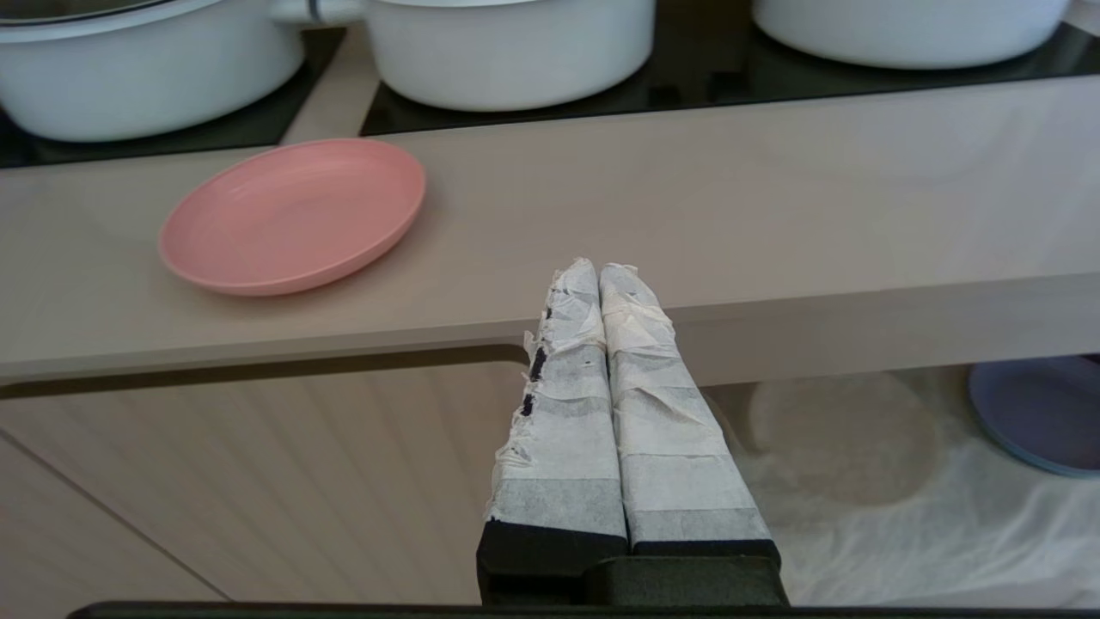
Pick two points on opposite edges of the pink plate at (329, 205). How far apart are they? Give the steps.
Physical span ≈ 19.2 cm
Edge pixels: (165, 264), (424, 172)
Span in the image = sqrt((424 - 165)^2 + (264 - 172)^2) = 275 px
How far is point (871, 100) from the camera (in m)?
0.541
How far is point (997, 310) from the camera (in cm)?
38.4
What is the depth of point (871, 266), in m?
0.380
